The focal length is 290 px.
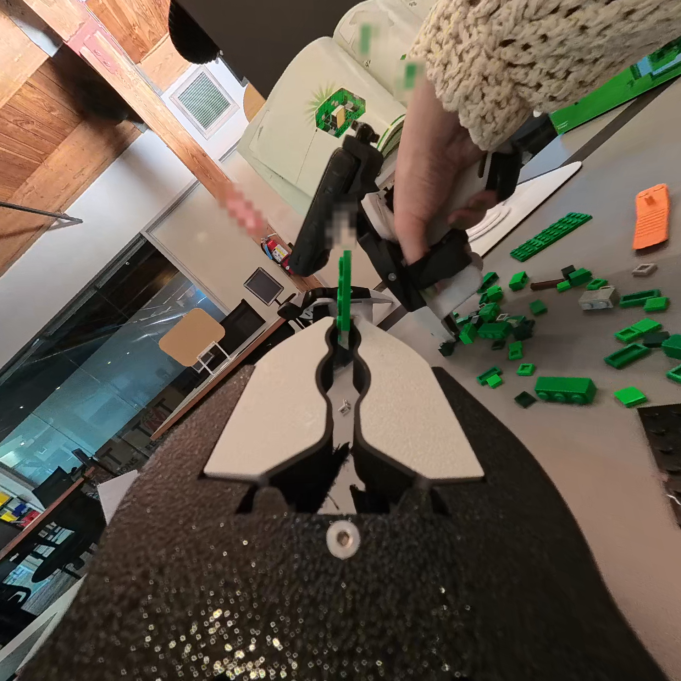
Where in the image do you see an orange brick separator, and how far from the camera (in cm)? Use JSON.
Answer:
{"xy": [652, 217], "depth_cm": 20.5}

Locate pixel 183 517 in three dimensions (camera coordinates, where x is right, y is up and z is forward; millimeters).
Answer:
(-31, -35, 56)

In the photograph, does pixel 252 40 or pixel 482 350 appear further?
pixel 252 40

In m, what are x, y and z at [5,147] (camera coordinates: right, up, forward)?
(-3.091, 1.787, 2.639)

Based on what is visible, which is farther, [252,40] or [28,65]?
[28,65]

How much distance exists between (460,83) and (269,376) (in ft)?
0.55

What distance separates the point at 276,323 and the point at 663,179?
1.55 metres

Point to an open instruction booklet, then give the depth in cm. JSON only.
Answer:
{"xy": [313, 110], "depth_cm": 35.8}

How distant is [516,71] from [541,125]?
293.3cm

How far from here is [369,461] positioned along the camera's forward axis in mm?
70

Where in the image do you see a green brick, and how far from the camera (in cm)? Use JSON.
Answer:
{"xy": [564, 390], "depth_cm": 14.8}

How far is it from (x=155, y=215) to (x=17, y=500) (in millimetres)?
4374

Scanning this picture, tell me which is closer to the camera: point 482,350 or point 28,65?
point 482,350

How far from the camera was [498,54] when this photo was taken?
5.12 inches

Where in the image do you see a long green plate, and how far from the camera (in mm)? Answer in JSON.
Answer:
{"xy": [549, 236], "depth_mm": 285}

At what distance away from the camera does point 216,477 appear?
0.206ft

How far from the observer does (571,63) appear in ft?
0.41

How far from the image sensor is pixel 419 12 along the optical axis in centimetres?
36.1

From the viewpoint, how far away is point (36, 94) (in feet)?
8.15

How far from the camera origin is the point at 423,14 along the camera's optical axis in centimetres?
36.0

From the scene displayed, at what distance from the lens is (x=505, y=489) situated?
61 mm

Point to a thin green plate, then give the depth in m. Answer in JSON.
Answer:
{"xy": [344, 291], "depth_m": 0.112}
